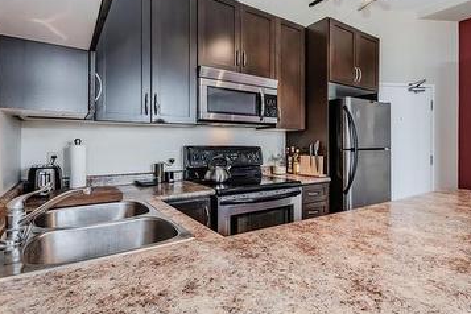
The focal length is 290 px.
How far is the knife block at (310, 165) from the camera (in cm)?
296.1
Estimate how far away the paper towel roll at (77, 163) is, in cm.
188.7
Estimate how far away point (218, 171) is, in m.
2.43
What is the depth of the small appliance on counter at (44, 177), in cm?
173.4
